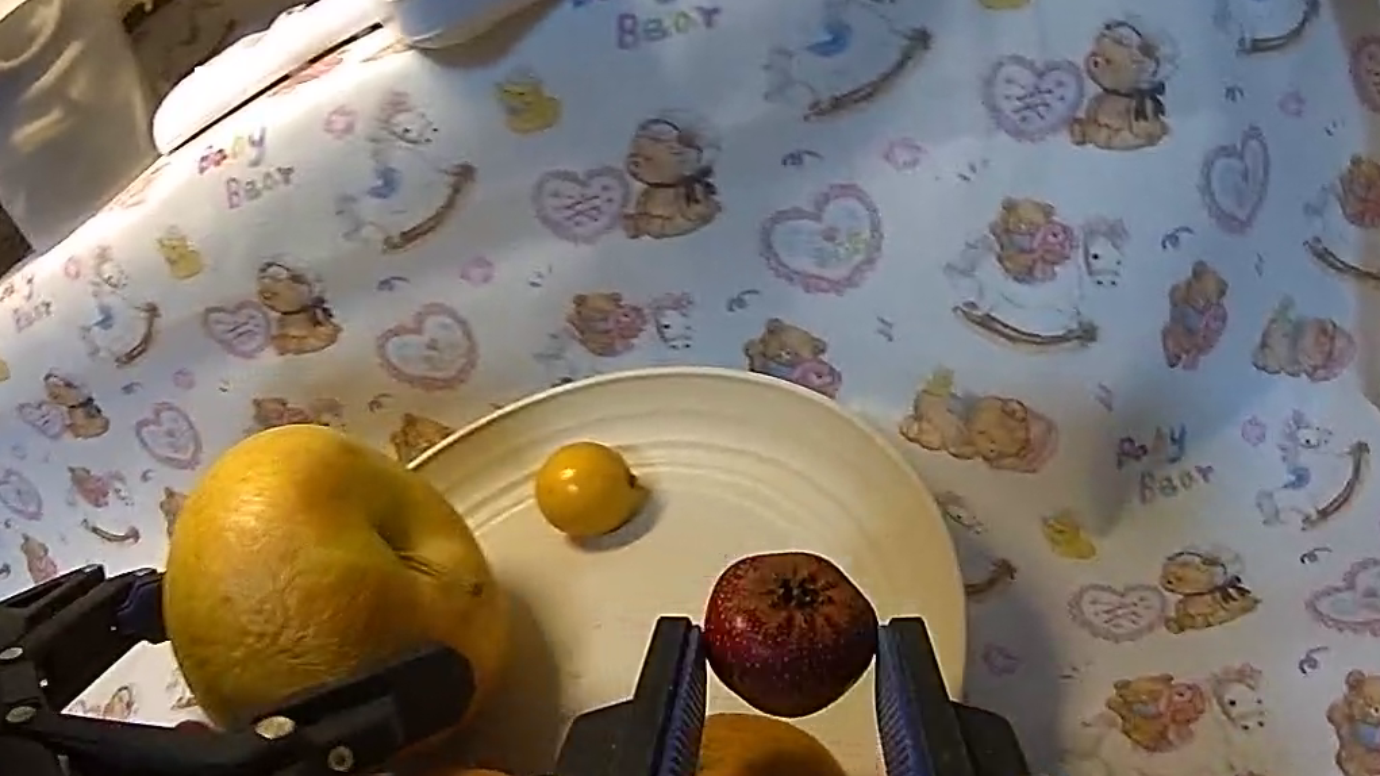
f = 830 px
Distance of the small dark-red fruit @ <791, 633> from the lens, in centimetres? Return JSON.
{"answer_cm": 12}
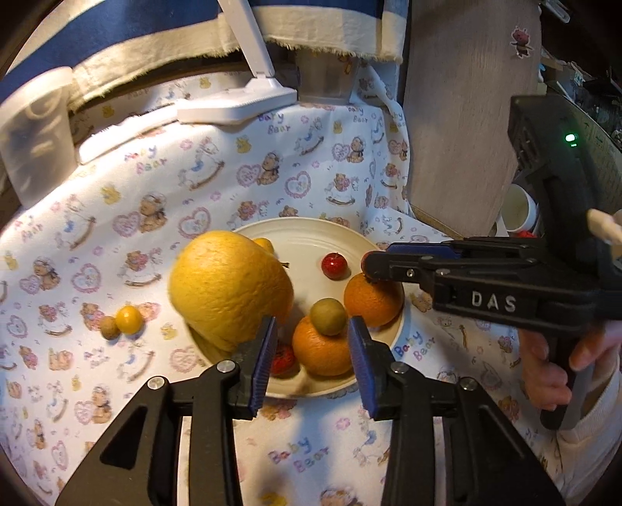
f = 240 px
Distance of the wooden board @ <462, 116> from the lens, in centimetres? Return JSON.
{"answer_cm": 24}
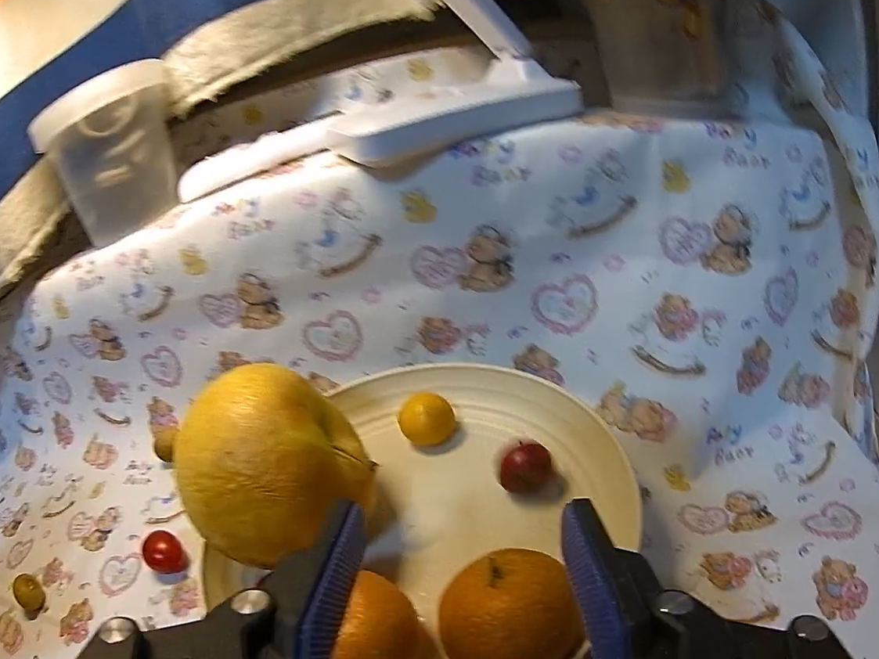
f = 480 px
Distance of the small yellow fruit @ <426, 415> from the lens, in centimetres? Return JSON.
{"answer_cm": 24}
